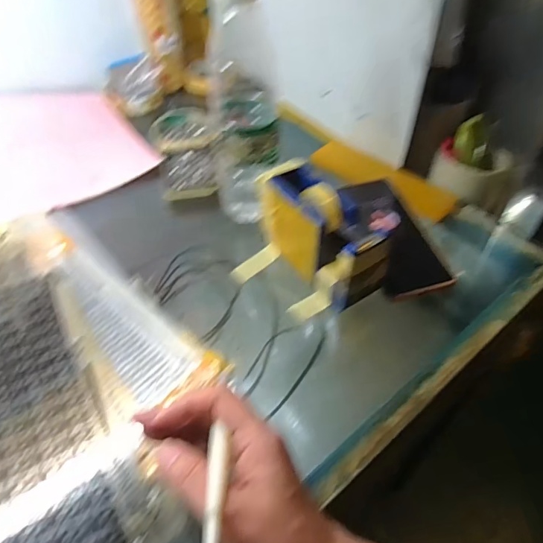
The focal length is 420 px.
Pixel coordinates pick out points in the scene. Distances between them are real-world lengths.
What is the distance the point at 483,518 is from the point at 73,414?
3.357 ft

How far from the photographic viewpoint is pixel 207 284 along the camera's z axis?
25.01 inches

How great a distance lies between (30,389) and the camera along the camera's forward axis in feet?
1.098

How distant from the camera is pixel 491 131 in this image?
20.12 inches

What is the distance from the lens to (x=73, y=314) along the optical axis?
1.259ft

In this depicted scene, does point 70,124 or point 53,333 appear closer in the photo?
point 53,333

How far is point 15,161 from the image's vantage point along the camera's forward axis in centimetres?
55.7

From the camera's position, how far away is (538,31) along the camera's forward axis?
1.370 feet

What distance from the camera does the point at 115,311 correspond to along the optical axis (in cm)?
38.7

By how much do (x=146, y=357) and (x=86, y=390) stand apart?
49 mm

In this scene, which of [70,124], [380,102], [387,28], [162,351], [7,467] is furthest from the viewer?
[70,124]

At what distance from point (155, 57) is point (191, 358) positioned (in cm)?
51.4

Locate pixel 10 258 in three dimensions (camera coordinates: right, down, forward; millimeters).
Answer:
(-258, -12, 432)

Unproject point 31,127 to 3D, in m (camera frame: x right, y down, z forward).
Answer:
(-0.327, -0.196, 0.600)

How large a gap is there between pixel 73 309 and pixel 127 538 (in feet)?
0.658

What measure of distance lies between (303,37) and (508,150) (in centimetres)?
30.2

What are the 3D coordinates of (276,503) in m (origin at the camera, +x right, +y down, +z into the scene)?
(0.003, 0.125, 0.222)

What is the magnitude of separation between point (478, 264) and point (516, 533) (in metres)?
0.793

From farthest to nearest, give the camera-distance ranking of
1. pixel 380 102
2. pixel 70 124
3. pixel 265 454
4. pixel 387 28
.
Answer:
pixel 70 124
pixel 380 102
pixel 387 28
pixel 265 454

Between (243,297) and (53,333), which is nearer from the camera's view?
(53,333)

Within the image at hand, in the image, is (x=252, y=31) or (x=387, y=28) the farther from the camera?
(x=252, y=31)

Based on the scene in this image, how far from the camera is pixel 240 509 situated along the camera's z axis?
0.713ft

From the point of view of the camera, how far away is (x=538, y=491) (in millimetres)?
892
